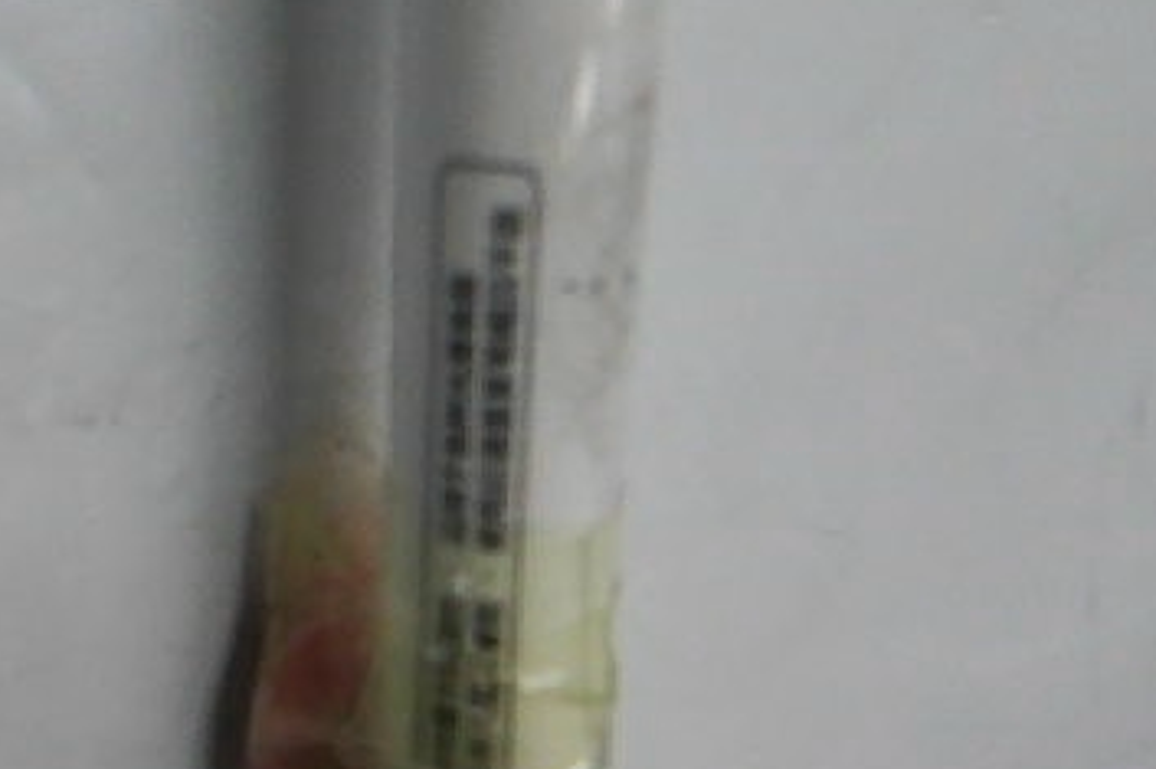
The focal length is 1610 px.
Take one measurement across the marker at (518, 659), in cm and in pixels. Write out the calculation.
Actual size: about 1.5 cm
Edges: (383, 657), (612, 662)
Apparent size = sqrt((612 - 383)^2 + (662 - 657)^2) = 229 px
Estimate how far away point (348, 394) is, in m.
0.112
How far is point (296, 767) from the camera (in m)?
0.113
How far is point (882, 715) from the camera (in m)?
0.159
